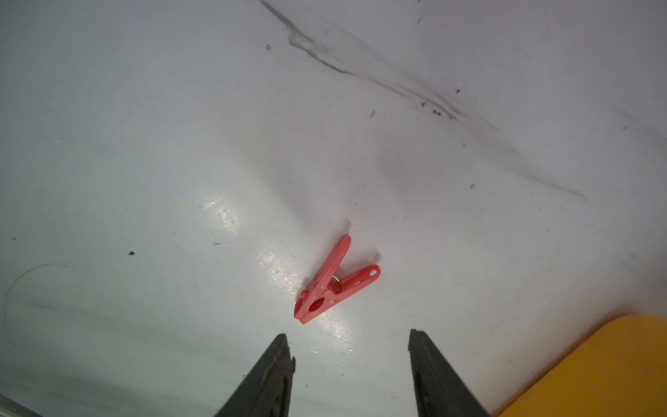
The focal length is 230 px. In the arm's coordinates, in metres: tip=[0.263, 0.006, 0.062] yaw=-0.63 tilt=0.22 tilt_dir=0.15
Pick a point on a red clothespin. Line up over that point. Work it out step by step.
Red clothespin: pixel (327, 290)
Where the gripper would land: (329, 272)
Offset right in the image ≈ -0.001 m
Offset up in the image ≈ -0.011 m
Image right, in the arm's axes = (cos(yaw), sin(yaw)) = (cos(-0.63), sin(-0.63)) = (0.808, -0.589)
Image up, in the arm's axes = (-sin(yaw), cos(yaw)) = (0.589, 0.808)
Move = offset right × image right + offset up × image up = -0.001 × (0.808, -0.589) + (-0.011) × (0.589, 0.808) = (-0.007, -0.008) m
Goal = tip + move = (0.263, 0.006) + (-0.007, -0.008) = (0.256, -0.002) m
Length of the move = √((-0.007)² + (-0.008)²) = 0.011 m
Lined up before moving (within 0.02 m)? 0.011 < 0.02, so yes
